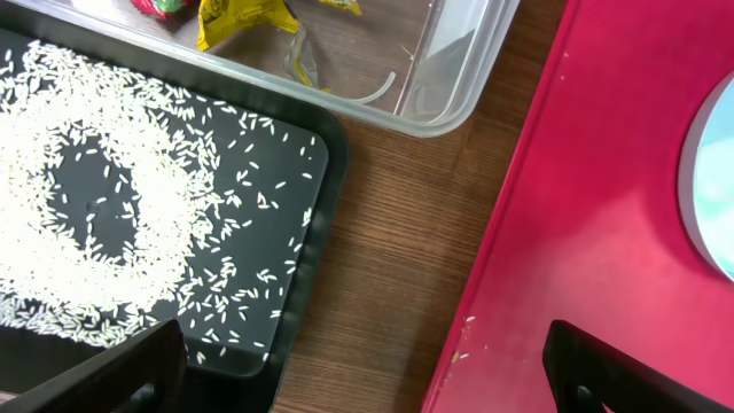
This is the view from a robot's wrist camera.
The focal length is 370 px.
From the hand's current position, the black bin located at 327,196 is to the left.
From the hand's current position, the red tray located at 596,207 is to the right.
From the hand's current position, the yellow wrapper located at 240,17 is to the left.
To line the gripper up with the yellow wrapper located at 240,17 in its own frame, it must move 76 millimetres up.
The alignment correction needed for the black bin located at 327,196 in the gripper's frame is 24 millimetres left and 22 millimetres down.
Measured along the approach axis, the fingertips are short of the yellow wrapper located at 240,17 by 137 millimetres.
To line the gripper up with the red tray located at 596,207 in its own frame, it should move 159 millimetres right and 40 millimetres down.
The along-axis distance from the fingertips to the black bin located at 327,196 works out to 138 millimetres.
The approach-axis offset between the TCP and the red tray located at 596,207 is 160 millimetres.
